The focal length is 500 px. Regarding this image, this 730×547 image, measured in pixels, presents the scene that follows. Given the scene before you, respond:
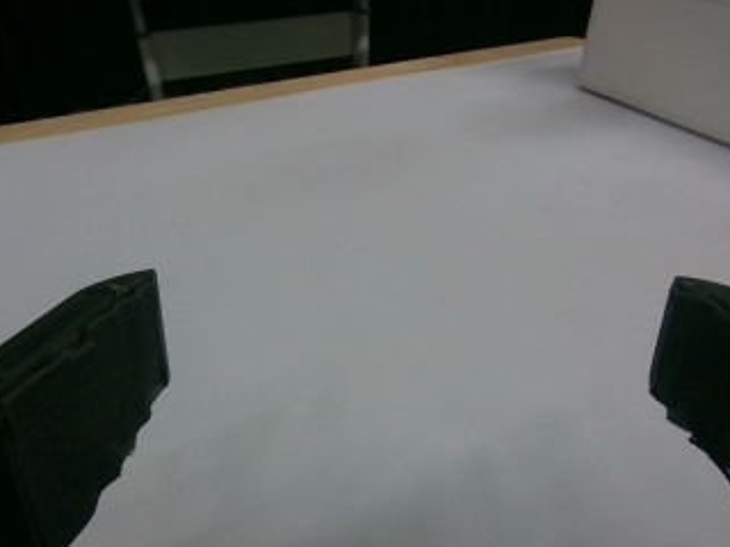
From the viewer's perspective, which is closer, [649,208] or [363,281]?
[363,281]

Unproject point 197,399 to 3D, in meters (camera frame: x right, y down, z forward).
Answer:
(-0.063, 0.047, 0.185)

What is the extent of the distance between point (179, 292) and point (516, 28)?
1.60m

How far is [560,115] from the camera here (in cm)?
41.5

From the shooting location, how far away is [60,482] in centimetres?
6.1

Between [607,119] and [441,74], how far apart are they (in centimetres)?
16.7

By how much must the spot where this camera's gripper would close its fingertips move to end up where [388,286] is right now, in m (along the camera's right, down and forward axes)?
(0.002, -0.002, 0.125)

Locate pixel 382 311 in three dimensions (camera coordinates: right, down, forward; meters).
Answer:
(0.008, 0.017, 0.224)

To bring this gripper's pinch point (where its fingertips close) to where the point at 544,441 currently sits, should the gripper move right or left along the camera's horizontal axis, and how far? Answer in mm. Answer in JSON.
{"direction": "right", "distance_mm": 54}

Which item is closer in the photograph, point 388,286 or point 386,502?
point 386,502

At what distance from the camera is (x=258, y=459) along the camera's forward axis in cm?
16.7

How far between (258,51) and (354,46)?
0.37 m

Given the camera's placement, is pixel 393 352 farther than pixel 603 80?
No

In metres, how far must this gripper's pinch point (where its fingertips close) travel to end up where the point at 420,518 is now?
0.08

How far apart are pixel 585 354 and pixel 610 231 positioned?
0.10 meters

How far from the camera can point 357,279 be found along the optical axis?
0.24m

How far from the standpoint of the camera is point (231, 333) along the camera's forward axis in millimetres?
211

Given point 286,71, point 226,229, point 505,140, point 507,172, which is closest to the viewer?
point 226,229

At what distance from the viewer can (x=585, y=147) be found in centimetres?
36.5

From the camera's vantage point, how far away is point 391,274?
0.803ft

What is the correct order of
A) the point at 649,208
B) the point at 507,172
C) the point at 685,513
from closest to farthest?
1. the point at 685,513
2. the point at 649,208
3. the point at 507,172

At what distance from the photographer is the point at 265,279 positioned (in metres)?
0.24

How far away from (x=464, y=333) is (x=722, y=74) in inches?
12.16

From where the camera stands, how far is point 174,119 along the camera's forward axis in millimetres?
392

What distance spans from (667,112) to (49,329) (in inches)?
18.18

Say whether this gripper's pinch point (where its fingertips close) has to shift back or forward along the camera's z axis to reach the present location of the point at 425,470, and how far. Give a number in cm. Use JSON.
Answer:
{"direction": "forward", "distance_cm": 5.1}

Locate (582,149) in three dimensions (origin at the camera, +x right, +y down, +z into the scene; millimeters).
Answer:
(160, -91, 363)
